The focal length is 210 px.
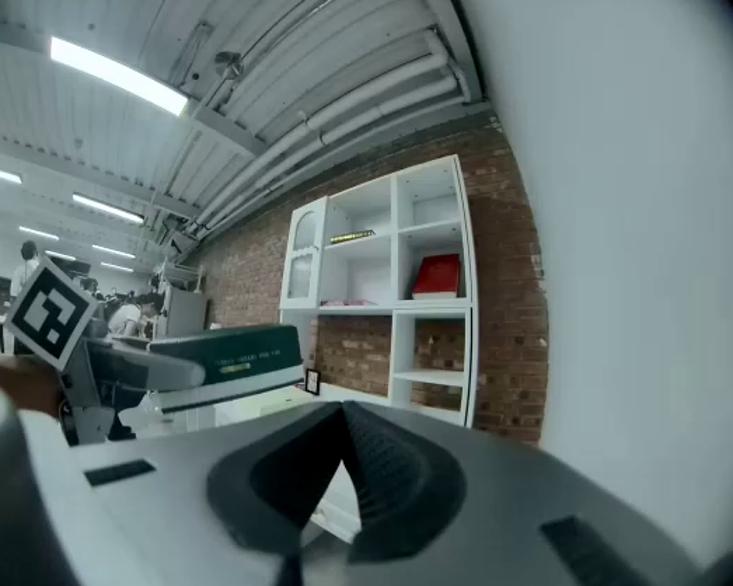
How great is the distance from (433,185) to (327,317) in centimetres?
100.4

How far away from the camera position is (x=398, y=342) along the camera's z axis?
822 millimetres

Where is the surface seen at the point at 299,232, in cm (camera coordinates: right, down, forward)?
(-40.3, -37.4, 121.5)

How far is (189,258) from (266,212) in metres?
3.135

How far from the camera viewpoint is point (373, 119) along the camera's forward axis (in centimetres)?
119.4

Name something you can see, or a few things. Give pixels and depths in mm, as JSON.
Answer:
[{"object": "pack", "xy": [230, 356], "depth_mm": 181}]

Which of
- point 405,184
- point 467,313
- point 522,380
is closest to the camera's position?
point 467,313

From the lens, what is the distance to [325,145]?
4.659 ft

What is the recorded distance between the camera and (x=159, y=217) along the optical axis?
9.006ft

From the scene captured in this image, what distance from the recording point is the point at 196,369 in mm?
149

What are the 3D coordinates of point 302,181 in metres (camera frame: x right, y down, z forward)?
(-0.616, -1.115, 1.898)

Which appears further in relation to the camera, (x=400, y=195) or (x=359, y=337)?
(x=359, y=337)

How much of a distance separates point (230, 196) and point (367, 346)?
8.537ft

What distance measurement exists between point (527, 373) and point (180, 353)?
112.0 cm

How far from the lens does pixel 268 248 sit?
1.938 meters

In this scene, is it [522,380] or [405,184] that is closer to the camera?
[522,380]

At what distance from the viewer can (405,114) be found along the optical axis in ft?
3.904

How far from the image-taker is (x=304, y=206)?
122.6 centimetres
